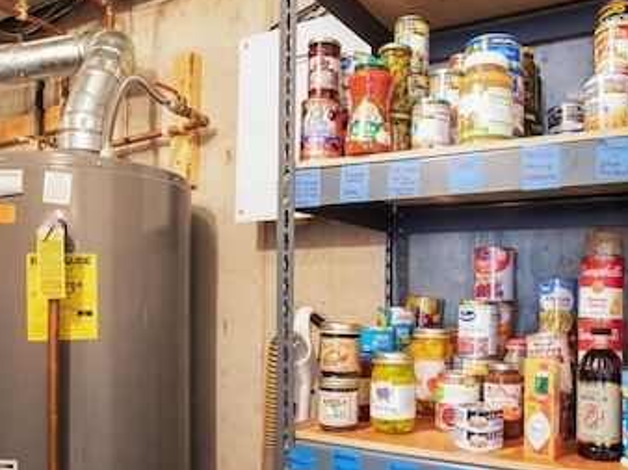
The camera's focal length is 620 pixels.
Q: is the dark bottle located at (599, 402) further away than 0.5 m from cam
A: yes
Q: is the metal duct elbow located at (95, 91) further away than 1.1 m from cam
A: yes
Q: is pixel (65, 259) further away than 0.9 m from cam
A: yes
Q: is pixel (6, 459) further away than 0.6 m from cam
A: yes
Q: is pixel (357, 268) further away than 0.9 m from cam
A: yes
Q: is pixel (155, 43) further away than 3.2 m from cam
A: no
